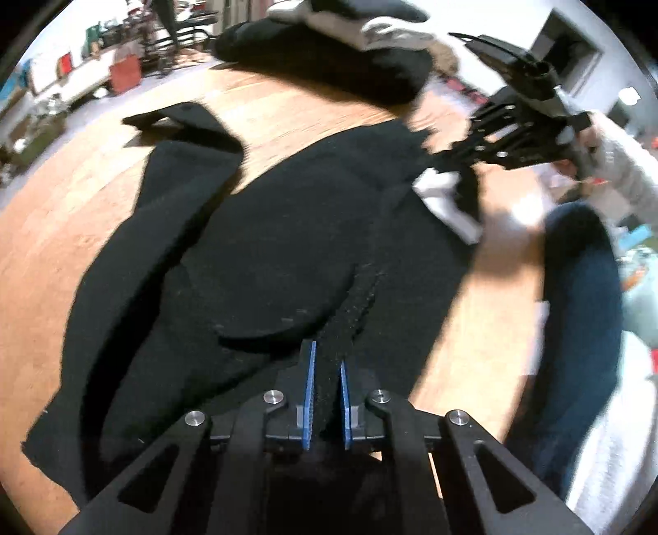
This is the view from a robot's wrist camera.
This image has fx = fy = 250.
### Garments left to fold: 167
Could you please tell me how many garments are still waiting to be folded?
There are 167 garments left to fold.

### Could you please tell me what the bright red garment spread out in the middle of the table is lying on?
The garment spread out in the middle is actually black, not red, and it is lying on a wooden table.

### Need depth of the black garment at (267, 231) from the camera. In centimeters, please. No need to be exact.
roughly 15 cm

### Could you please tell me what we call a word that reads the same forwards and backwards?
A word that reads the same forwards and backwards is called a palindrome.

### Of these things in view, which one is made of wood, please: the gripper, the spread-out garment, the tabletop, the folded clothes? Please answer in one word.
Tabletop

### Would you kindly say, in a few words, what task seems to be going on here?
Folding clothes

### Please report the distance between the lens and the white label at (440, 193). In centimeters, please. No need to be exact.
roughly 21 cm

